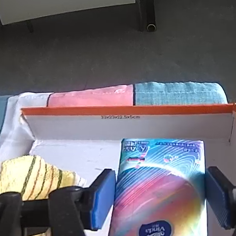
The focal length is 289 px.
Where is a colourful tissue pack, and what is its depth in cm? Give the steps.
Position in the image: (159, 193)
Edges: (115, 196), (204, 196)
Span in pixels = 204 - 115 = 89 px
Actual span ≈ 3.7 cm
Depth = focal length × actual span / span in pixels = 289 × 3.7 / 89 = 12.0 cm
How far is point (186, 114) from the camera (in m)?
0.27
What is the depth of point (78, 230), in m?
0.07
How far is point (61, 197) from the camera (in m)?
0.09
